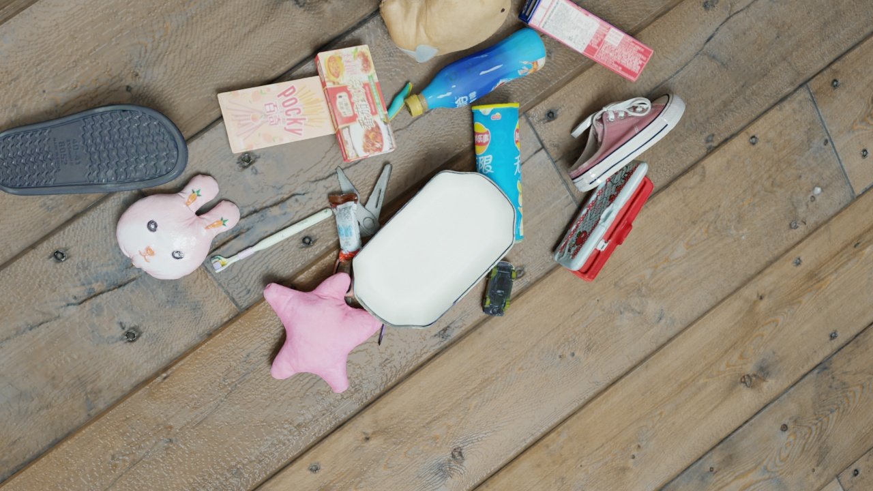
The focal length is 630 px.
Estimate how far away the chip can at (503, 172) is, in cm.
95.8
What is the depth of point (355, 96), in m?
0.868
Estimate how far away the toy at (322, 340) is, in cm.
94.4
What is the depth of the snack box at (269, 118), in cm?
89.0
